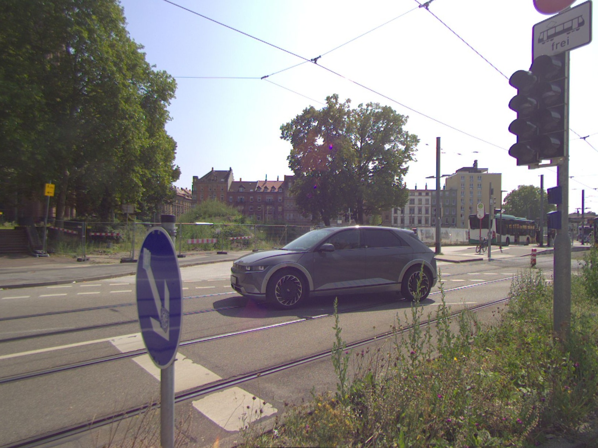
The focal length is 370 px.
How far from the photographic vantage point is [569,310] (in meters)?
5.25

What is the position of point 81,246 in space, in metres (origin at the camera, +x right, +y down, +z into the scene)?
(-13.52, 1.37, 22.86)

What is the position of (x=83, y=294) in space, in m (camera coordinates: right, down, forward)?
(-4.75, 1.49, 8.10)

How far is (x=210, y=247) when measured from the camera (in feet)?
97.6

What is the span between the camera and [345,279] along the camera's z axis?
733cm

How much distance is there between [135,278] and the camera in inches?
430

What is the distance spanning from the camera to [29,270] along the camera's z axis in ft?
41.6

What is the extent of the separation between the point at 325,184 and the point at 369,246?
4501 centimetres

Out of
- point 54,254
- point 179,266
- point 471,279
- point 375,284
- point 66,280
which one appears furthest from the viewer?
point 54,254

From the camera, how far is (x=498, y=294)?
337 inches

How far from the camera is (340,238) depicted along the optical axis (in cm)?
749

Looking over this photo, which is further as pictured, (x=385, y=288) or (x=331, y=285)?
(x=385, y=288)

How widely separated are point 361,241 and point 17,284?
905 centimetres

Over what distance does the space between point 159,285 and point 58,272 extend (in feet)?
16.3

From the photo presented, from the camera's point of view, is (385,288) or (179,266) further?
(179,266)

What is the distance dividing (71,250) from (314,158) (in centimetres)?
3505

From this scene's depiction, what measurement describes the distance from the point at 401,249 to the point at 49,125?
2630cm

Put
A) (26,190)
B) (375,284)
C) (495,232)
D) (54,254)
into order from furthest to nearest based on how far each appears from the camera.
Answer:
(495,232) → (26,190) → (54,254) → (375,284)

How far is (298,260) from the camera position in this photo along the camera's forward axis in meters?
7.04

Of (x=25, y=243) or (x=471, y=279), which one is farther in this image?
(x=25, y=243)

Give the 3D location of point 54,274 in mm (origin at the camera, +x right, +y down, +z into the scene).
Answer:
(-7294, 1461, 10949)

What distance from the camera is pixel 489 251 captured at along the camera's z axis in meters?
24.0

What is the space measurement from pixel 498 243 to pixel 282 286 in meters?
28.9
